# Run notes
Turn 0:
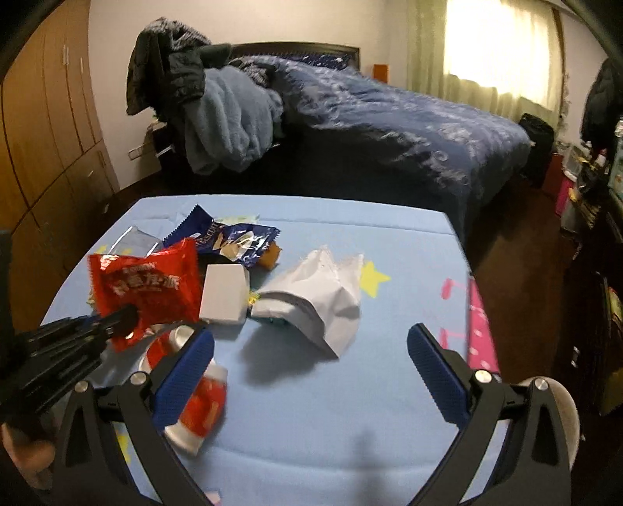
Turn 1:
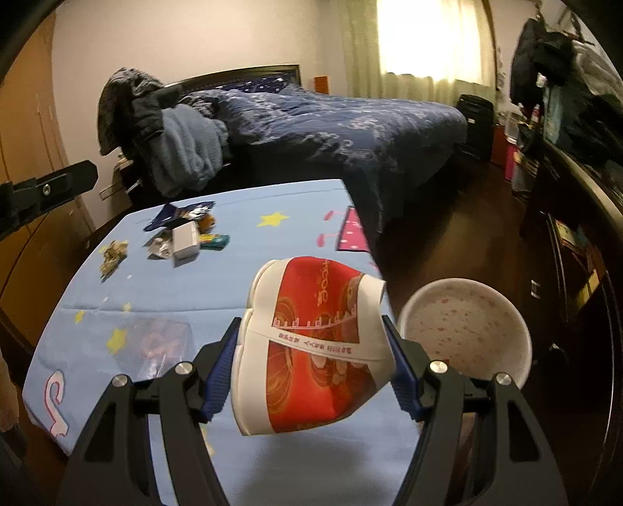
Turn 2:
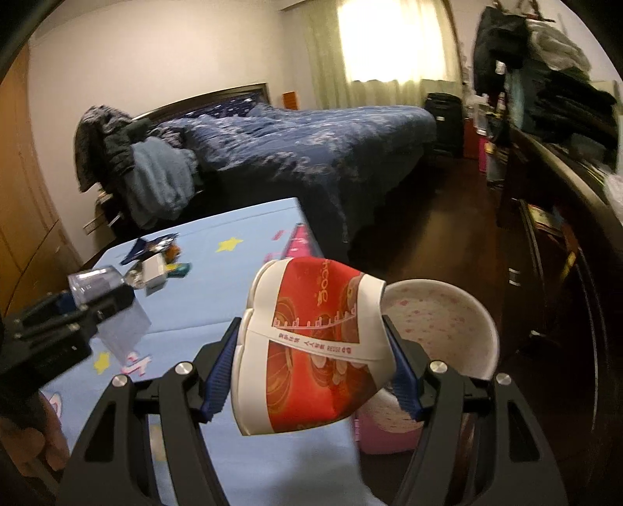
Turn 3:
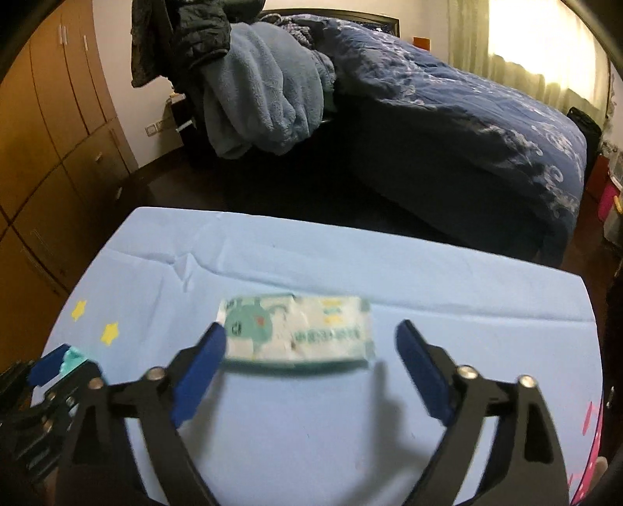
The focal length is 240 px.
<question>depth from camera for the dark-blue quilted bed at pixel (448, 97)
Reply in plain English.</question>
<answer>0.350 m or so.</answer>
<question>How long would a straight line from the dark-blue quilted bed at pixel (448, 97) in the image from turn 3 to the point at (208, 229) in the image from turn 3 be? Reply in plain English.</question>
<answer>About 0.504 m.</answer>
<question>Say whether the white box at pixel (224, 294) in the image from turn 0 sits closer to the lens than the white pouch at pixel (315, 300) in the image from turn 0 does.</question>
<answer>no</answer>
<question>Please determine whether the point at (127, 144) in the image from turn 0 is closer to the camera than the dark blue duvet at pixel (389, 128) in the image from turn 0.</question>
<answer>no</answer>
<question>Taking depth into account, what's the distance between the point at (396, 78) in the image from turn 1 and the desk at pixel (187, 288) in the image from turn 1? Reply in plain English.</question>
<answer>I get 3.414 m.</answer>
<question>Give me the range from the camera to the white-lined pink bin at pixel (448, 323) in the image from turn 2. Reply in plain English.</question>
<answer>About 0.370 m from the camera.</answer>
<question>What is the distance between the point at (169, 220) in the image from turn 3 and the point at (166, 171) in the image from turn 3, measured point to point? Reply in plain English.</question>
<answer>About 1.829 m, straight-line.</answer>
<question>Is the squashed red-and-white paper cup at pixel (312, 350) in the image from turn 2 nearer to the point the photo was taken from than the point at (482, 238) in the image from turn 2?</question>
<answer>yes</answer>
